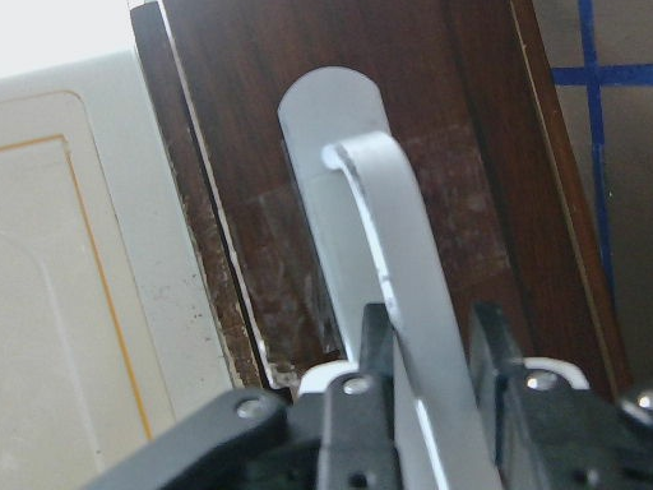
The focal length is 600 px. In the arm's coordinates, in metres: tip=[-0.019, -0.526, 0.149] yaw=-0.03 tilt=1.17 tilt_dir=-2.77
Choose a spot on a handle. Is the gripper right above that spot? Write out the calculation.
Handle: at (393, 246)
Where the gripper would land: right of the picture
Gap right in the picture ~ 0.005 m (measured parallel to the ground, though from here the point appears left of the landing spot)
Gap up in the picture ~ 0.036 m
Picture right, in the arm's axes = (cos(yaw), sin(yaw)) = (cos(-0.03), sin(-0.03)) = (1.000, -0.030)
Picture up, in the arm's axes = (-sin(yaw), cos(yaw)) = (0.030, 1.000)
Move = gap right * picture right + gap up * picture up = 0.005 * (1.000, -0.030) + 0.036 * (0.030, 1.000) = (0.006, 0.036) m
Target = tip + move = (-0.019, -0.526) + (0.006, 0.036) = (-0.013, -0.490) m
Length of the move = sqrt(0.006**2 + 0.036**2) = 0.036 m
Lined up (within 0.02 m)? 0.036 >= 0.02, so no
